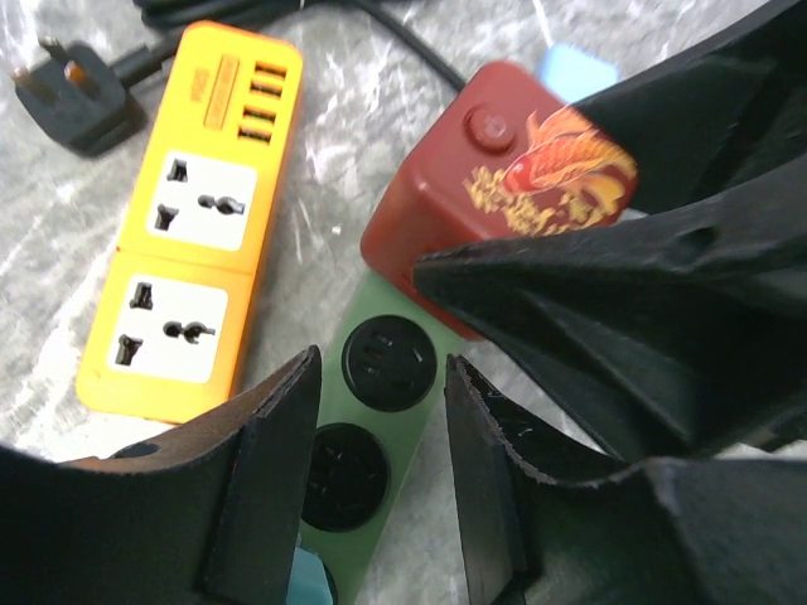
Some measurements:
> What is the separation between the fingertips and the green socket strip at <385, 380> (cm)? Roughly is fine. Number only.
4
